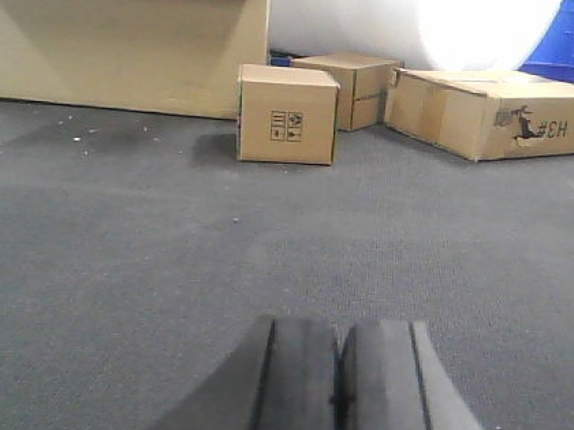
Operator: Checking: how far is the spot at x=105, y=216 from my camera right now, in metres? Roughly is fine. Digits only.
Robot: 0.59
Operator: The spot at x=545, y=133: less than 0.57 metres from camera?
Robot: no
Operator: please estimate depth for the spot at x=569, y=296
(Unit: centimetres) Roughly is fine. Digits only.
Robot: 50
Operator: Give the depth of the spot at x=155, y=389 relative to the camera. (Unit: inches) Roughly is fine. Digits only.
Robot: 14
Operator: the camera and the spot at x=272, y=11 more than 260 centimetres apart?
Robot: no
